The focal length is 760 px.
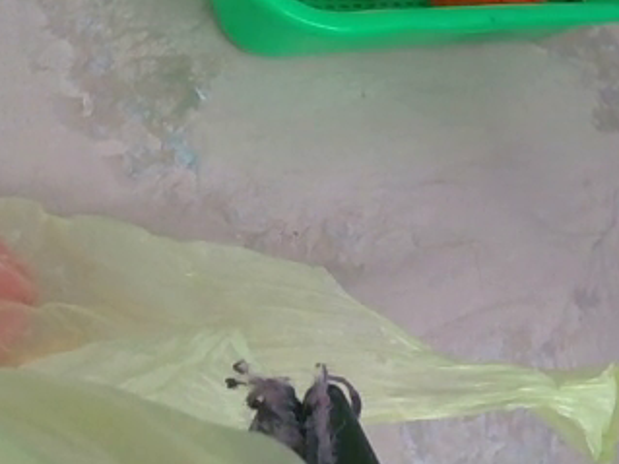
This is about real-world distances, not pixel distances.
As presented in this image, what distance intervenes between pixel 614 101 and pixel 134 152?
0.41 m

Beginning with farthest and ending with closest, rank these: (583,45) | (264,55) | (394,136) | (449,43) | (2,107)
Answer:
1. (583,45)
2. (449,43)
3. (394,136)
4. (264,55)
5. (2,107)

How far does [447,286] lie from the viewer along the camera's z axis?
1.641 ft

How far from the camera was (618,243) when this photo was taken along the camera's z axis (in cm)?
58.4

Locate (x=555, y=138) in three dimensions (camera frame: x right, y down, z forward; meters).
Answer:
(0.191, -0.073, 0.587)

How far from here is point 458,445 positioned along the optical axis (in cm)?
47.0

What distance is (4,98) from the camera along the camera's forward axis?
0.40m

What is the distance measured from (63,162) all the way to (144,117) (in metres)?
0.06

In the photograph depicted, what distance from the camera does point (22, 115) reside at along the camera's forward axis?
40.6cm

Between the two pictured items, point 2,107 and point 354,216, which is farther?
point 354,216

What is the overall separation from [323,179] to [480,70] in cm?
17.7

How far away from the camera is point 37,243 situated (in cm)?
36.3

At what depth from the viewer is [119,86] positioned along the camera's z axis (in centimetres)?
43.6

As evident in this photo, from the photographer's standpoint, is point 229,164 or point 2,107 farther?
point 229,164

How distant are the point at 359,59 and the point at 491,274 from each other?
0.17m

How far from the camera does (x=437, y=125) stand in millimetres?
537

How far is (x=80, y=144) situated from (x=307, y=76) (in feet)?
0.53

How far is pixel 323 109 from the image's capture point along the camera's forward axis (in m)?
0.50

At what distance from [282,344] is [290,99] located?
0.19m

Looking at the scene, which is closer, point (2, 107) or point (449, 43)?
point (2, 107)

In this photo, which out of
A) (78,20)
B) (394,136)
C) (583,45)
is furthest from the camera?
(583,45)

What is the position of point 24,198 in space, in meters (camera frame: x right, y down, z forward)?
(-0.141, -0.016, 0.370)

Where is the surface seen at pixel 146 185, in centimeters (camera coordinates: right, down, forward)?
(-9.2, -2.7, 42.7)
